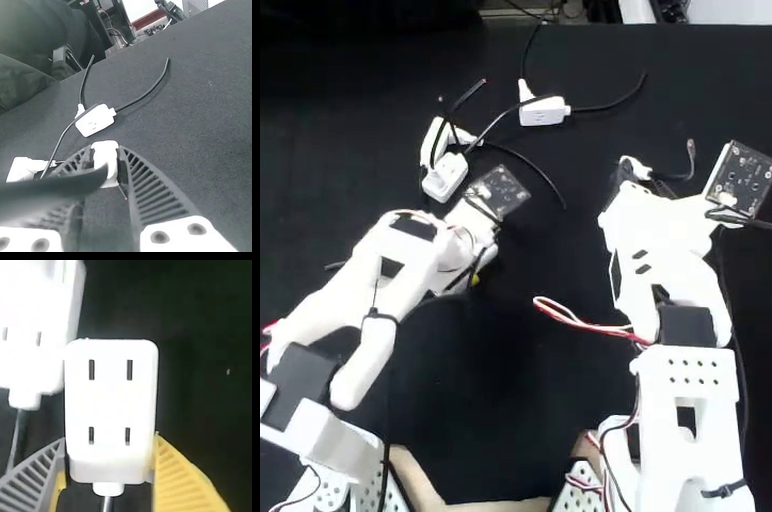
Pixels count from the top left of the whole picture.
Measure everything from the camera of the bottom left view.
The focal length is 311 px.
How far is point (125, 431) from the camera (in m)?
0.105
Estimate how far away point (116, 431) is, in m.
0.106
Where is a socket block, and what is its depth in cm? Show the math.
Location: (110, 419)
Edges: (108, 496), (112, 339)
Size in the image = sqrt((112 - 108)**2 + (496 - 339)**2) = 157 px
Real size ~ 5.5 cm
Distance from the camera = focal length * real size / size in the image = 311 * 5.5 / 157 = 10.9 cm
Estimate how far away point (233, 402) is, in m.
0.118
